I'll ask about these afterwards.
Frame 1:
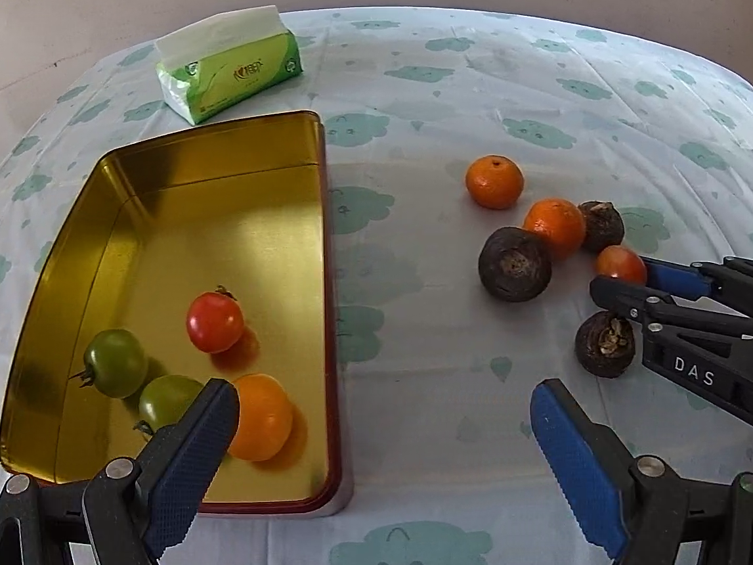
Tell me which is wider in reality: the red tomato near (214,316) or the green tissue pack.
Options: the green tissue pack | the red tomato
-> the green tissue pack
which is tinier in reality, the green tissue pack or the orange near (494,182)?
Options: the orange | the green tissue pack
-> the orange
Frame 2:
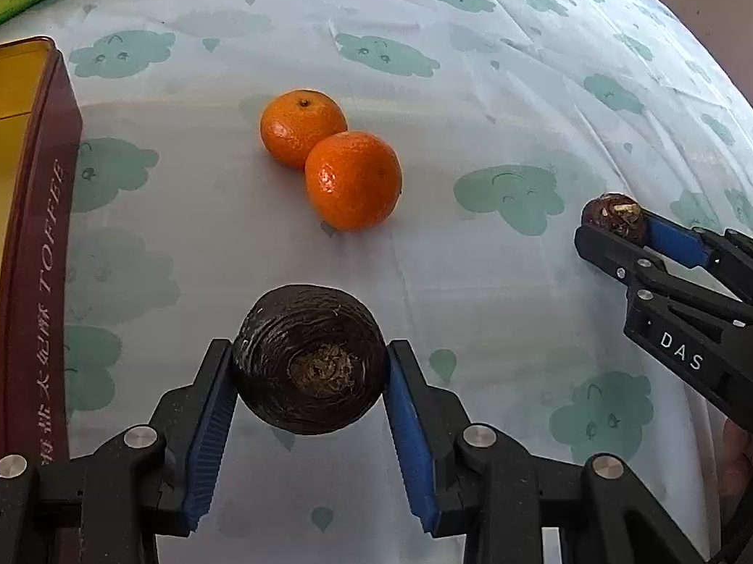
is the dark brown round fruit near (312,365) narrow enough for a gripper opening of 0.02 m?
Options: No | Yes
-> No
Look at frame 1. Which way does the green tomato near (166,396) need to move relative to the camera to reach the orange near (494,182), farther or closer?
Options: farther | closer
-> farther
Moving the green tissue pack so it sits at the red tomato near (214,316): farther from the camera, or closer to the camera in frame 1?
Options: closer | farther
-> closer
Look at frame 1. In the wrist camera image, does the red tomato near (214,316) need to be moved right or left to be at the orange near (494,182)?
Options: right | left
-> right
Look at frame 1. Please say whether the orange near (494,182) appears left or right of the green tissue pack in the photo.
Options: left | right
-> right
